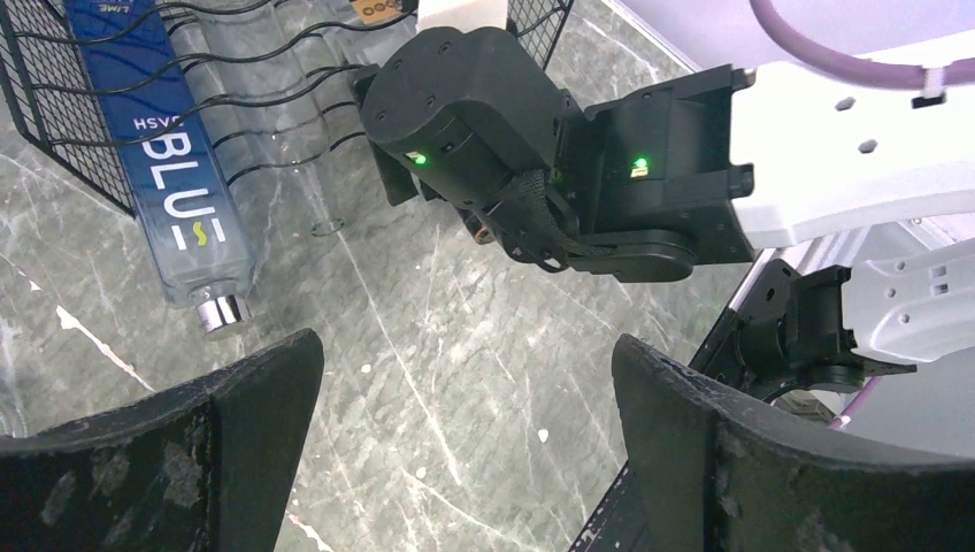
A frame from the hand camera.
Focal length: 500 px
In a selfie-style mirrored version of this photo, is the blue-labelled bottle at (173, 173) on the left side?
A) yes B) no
B)
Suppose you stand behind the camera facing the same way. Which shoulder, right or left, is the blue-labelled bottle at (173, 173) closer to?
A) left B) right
A)
